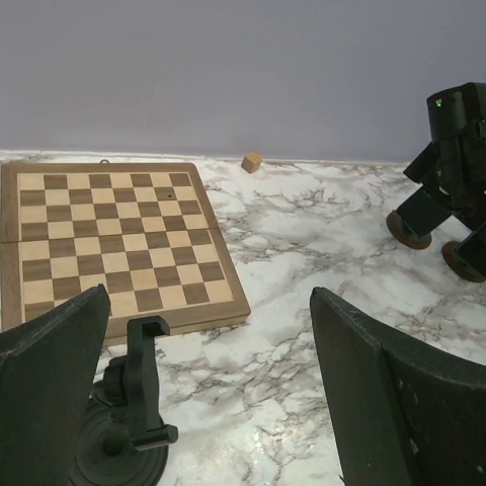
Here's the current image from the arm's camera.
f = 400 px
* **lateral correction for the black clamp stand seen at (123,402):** Left
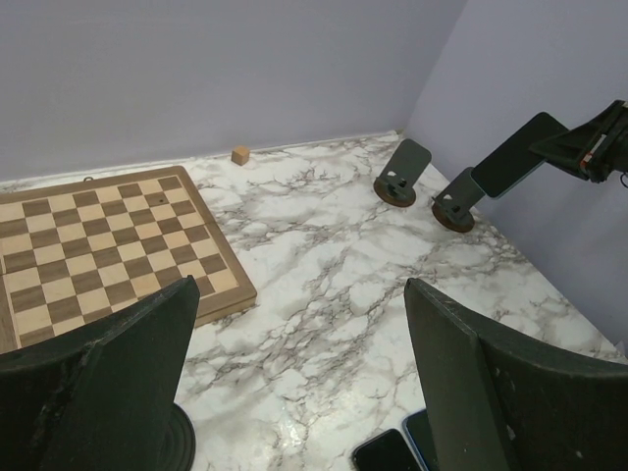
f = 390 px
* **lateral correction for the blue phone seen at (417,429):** Right
